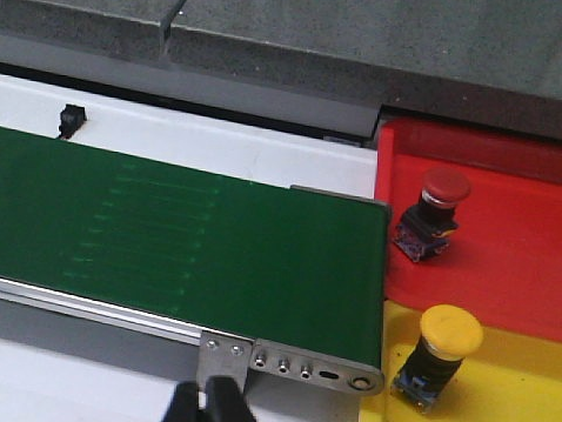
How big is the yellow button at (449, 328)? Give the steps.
Physical size ≈ 3.6 cm
Edge pixels: (434, 306), (468, 354)
Size in pixels = √((468 − 434)² + (354 − 306)²) = 59 px
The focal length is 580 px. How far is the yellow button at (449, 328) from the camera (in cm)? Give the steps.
Distance from the camera = focal length × physical size ÷ size in pixels = 580 × 3.6 ÷ 59 = 35.4 cm
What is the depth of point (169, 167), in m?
0.46
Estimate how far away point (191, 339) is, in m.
0.37
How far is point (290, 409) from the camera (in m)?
0.40
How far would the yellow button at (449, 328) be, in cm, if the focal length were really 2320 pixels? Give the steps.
Distance from the camera = focal length × physical size ÷ size in pixels = 2320 × 3.6 ÷ 59 = 141.6 cm
